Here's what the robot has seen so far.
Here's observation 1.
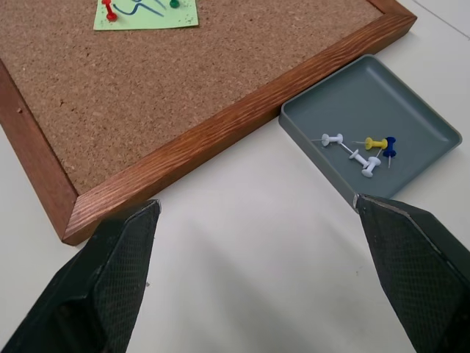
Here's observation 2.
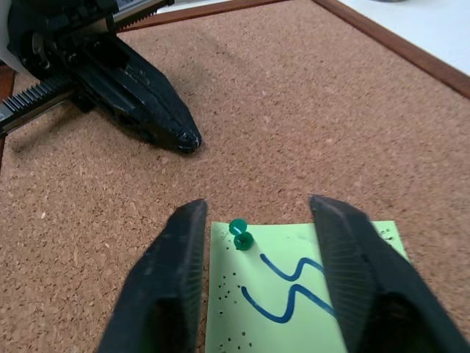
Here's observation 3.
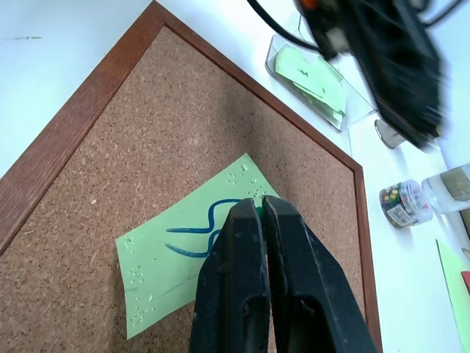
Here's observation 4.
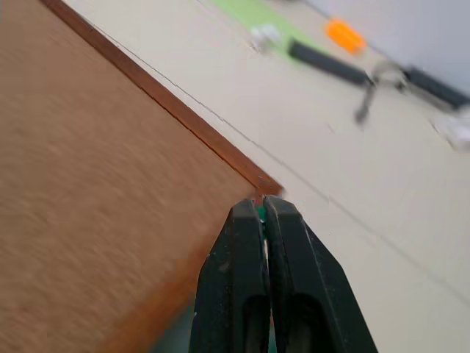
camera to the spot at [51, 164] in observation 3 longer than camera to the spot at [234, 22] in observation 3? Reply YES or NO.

NO

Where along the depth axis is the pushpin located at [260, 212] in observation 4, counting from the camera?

0.087 m

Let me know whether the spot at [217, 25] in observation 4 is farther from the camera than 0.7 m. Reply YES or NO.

NO

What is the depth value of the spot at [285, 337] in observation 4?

0.062 m

